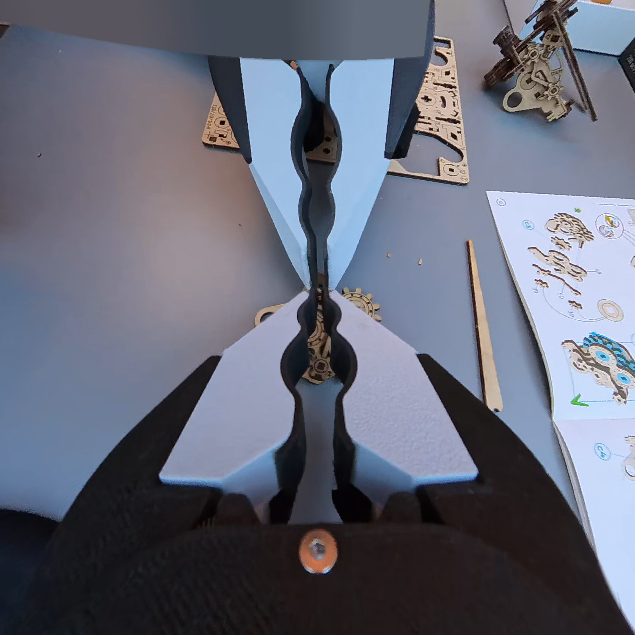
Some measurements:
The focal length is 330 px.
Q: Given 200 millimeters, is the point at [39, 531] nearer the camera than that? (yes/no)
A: Yes
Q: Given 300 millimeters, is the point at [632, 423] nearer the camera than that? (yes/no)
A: Yes
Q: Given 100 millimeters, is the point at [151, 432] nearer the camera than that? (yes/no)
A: Yes
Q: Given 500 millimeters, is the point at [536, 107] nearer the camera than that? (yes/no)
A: Yes
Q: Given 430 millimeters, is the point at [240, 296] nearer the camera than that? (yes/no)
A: Yes
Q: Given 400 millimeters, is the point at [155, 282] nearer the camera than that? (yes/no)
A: Yes
